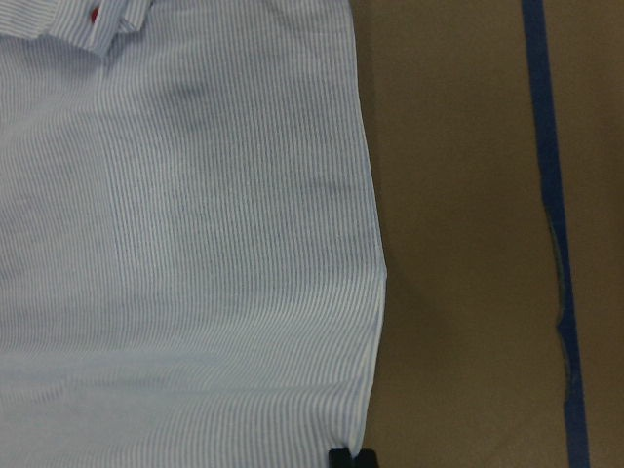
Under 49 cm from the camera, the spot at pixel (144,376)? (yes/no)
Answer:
Yes
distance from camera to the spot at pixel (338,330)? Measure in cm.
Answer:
It's about 23.6 cm away.
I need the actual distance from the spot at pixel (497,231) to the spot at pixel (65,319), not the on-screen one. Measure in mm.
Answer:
About 255 mm apart.
